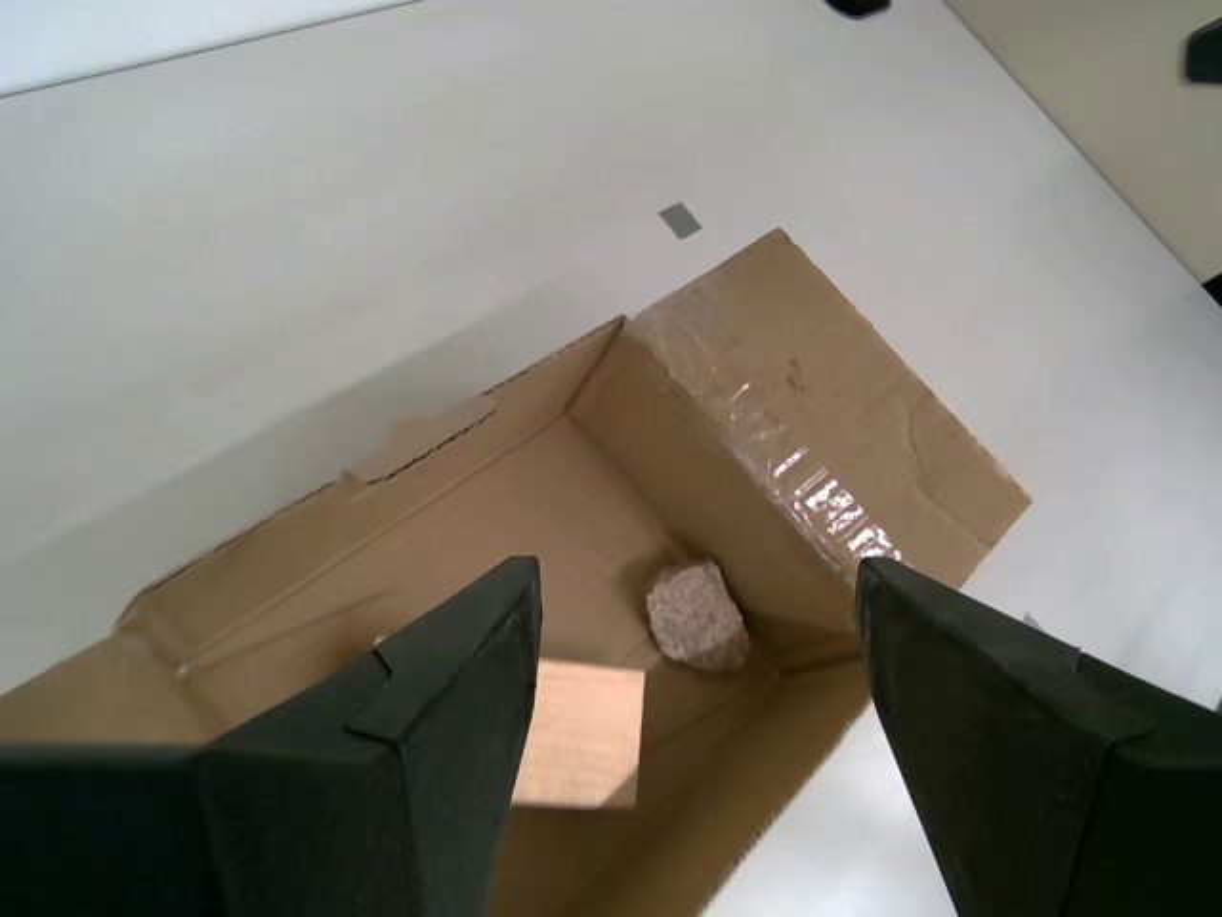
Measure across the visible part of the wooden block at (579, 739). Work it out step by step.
True size ≈ 5.7 cm
Edge pixels: (573, 806), (586, 665)
Size in pixels = √((586 - 573)² + (806 - 665)²) = 142 px
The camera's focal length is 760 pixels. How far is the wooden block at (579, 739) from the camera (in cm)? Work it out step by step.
Depth = focal length · true size / size in pixels = 760 · 5.7 / 142 = 30.5 cm
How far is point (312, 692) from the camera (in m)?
0.067
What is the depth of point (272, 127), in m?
0.429
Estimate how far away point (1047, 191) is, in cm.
70.5
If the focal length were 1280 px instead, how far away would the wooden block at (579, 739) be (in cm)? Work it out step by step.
Depth = focal length · true size / size in pixels = 1280 · 5.7 / 142 = 51.4 cm
